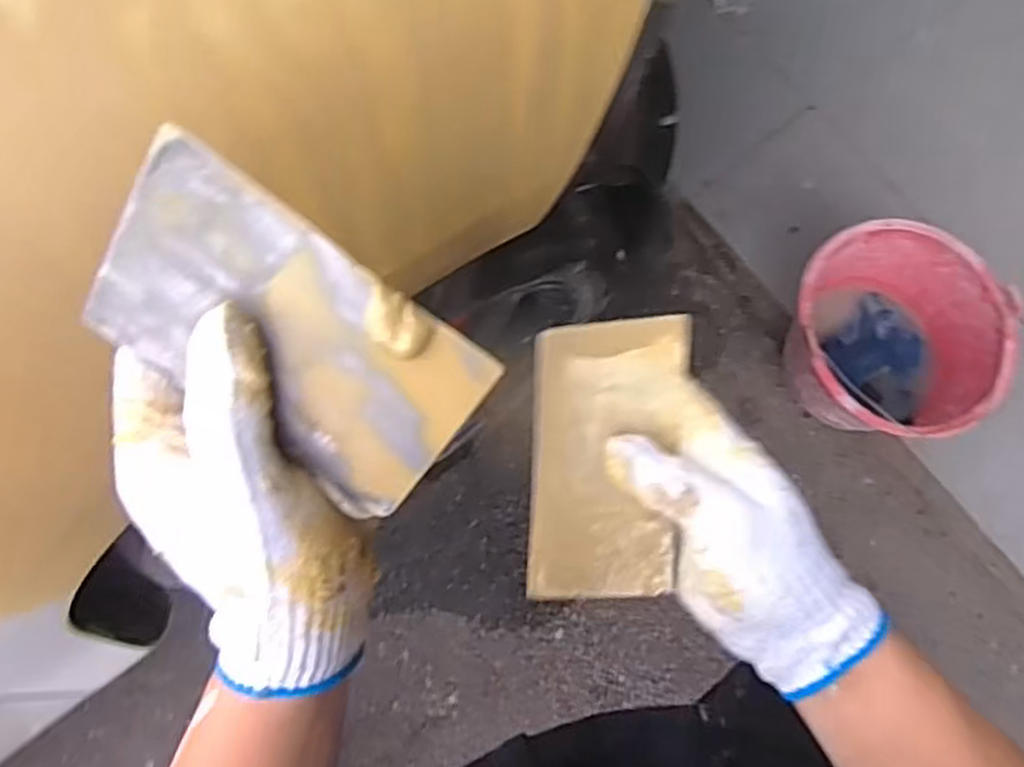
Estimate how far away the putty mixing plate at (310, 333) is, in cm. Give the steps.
Opposite edges: (121, 213), (444, 453)
Physical size ~ 14.3 cm
Apparent size = sqrt((444 - 121)**2 + (453 - 213)**2) = 402 px
Focal length ~ 790 px
Distance from the camera = focal length * physical size / apparent size = 790 * 14.3 / 402 = 28.1 cm
